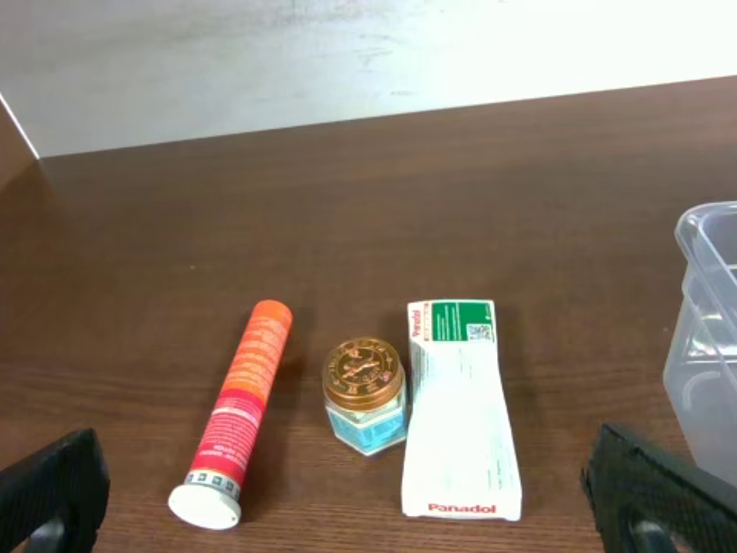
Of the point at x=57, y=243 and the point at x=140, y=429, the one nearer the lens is the point at x=140, y=429.
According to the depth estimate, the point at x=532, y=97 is 57 centimeters from the camera.
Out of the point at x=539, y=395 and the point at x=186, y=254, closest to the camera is the point at x=539, y=395.
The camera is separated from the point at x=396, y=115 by 60 centimeters.
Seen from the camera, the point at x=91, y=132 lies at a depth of 64 centimeters.
